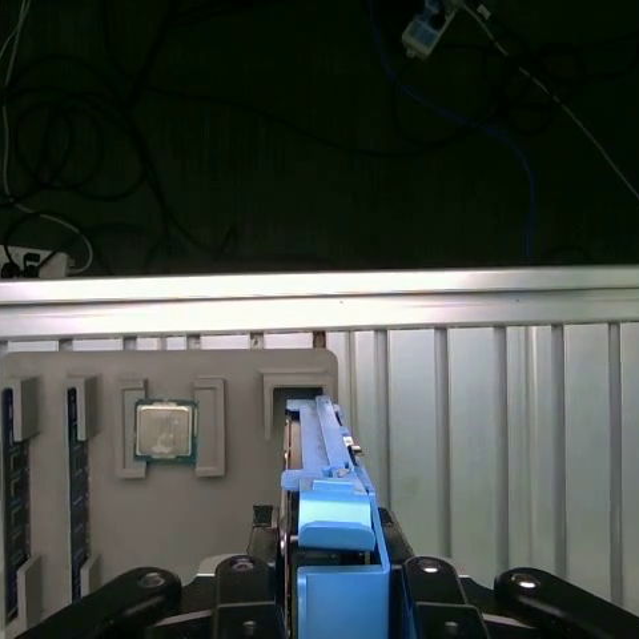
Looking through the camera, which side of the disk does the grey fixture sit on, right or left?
left
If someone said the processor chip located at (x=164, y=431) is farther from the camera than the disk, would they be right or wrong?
right
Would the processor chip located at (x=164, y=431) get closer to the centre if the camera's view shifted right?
no
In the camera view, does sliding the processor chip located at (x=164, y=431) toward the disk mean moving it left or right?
right
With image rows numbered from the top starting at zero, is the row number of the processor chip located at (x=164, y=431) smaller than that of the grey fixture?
yes
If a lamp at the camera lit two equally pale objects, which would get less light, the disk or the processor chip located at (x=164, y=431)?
the processor chip
